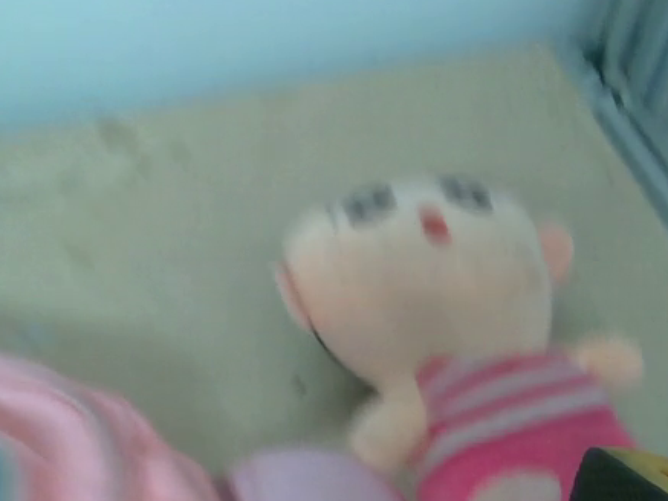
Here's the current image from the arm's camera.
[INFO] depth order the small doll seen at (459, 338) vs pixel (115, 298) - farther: Pixel (115, 298)
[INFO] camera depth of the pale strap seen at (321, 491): 20.7cm
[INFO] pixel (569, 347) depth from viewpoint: 25.4cm
